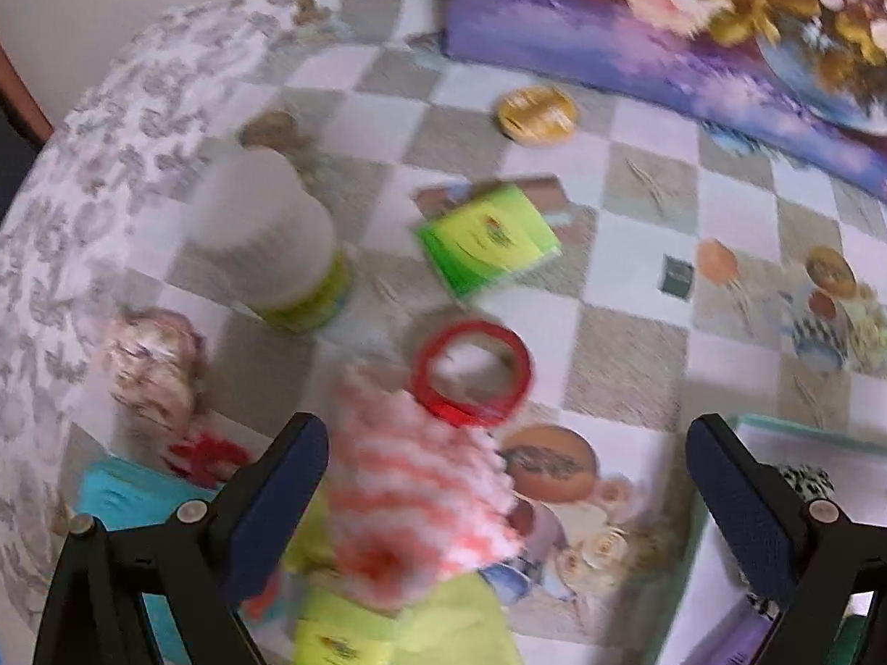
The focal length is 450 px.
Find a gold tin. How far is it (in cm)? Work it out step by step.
Pixel: (535, 114)
Opposite edges: (493, 115), (577, 115)
Apparent size = 577 - 493 = 84 px
Physical size ~ 5.5 cm
Depth = focal length * physical size / apparent size = 450 * 5.5 / 84 = 29.5 cm
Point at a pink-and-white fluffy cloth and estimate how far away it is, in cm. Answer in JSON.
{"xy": [419, 505], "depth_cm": 14.3}
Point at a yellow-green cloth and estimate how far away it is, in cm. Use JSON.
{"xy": [463, 636], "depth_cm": 16.8}
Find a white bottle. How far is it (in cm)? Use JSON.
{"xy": [267, 245], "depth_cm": 14.7}
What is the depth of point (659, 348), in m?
0.235
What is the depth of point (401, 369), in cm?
22.5
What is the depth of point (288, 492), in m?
0.082
